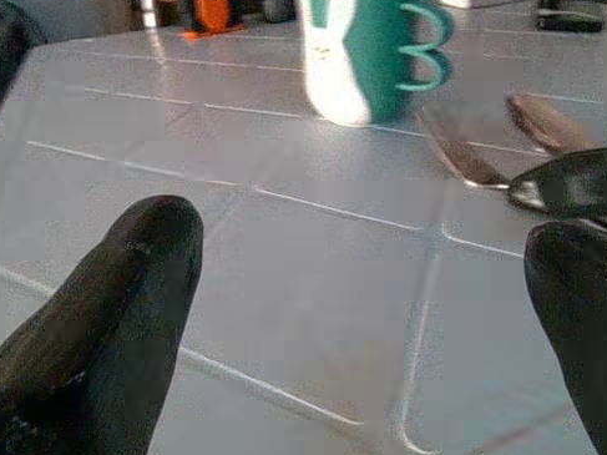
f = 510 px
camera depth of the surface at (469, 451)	14.6 centimetres
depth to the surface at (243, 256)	23.2 centimetres
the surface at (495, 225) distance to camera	23.4 centimetres
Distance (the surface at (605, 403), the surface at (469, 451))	8.1 centimetres
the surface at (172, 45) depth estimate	59.6 centimetres
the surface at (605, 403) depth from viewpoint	7.4 centimetres
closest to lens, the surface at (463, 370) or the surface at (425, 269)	the surface at (463, 370)
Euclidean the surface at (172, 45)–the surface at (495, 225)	48.7 centimetres
